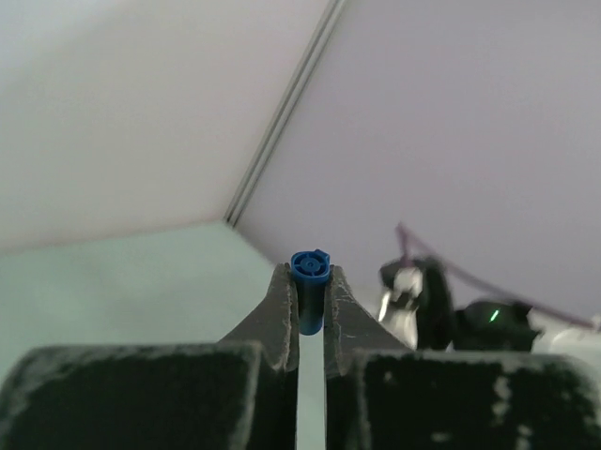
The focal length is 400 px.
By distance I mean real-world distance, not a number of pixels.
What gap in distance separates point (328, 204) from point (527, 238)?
1.332 feet

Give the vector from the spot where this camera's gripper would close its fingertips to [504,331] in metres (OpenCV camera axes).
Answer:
(0.196, 0.087, 0.236)

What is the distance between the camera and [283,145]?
94.9cm

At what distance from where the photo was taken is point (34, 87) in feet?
1.656

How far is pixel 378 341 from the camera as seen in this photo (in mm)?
80

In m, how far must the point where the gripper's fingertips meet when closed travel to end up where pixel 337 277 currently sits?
0.025

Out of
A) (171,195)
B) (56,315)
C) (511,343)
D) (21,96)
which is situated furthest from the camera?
(171,195)

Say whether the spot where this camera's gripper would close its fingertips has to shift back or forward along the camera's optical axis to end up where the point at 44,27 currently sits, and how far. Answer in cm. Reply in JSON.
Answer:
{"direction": "forward", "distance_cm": 32.4}

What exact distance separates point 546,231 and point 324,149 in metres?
0.469

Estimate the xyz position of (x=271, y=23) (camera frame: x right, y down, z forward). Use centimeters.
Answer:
(-5.1, -36.9, 73.9)

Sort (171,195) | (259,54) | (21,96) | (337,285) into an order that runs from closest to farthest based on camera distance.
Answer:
(337,285)
(21,96)
(259,54)
(171,195)

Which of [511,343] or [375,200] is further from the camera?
[375,200]

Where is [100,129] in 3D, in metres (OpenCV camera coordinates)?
(-0.296, -0.141, 0.609)

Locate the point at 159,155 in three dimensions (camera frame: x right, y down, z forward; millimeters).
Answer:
(-250, -124, 729)

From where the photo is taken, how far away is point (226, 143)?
0.858 m

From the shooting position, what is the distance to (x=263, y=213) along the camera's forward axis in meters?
1.001

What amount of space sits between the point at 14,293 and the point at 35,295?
0.078 feet

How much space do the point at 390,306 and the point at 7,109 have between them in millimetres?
501

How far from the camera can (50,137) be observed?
1.830 ft

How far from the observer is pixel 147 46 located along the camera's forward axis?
58.4cm

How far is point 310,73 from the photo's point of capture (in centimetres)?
88.9

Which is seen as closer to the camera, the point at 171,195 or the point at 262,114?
the point at 171,195

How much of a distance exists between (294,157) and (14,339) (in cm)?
62.2

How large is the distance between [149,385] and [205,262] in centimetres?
82.3

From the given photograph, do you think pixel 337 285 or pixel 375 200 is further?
pixel 375 200

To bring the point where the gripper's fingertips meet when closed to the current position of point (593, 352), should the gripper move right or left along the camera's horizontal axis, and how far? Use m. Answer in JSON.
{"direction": "right", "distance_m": 0.277}

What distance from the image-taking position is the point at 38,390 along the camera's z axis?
0.110 ft
